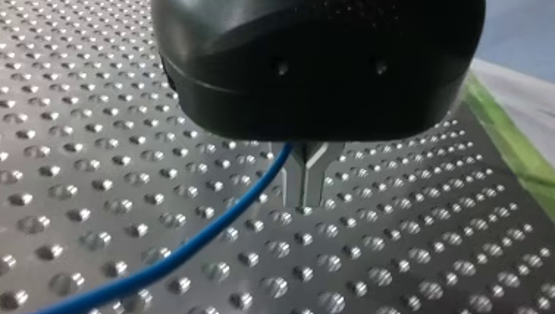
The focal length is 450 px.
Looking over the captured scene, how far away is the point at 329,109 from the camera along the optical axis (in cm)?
8.5

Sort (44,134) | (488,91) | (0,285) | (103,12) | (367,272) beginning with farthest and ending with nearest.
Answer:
1. (488,91)
2. (103,12)
3. (44,134)
4. (367,272)
5. (0,285)

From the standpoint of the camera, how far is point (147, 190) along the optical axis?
0.570 ft

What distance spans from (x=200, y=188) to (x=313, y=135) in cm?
10.4

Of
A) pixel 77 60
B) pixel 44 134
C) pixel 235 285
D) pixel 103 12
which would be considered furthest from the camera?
pixel 103 12

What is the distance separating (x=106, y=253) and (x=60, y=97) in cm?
11.2

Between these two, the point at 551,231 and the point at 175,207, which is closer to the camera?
the point at 175,207

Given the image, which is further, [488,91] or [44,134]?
[488,91]

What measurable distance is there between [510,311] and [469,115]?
24.8cm

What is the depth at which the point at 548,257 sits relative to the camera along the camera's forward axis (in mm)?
214

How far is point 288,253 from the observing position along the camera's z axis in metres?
0.164

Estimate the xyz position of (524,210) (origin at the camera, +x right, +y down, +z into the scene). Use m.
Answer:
(0.139, 0.030, 0.253)

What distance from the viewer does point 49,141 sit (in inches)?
7.25

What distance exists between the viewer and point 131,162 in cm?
18.8

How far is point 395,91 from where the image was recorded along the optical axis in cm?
8.3

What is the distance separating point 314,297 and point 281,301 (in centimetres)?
1.3

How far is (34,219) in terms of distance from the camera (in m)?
0.144

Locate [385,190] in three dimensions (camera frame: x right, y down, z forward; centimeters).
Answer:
(5.5, 1.7, 22.9)

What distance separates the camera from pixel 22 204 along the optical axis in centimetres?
14.8

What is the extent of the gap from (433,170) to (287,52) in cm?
21.2

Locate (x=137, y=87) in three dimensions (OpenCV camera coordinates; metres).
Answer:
(-0.080, -0.040, 0.256)

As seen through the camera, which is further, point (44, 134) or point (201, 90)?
point (44, 134)

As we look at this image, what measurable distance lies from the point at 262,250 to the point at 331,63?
9.8cm
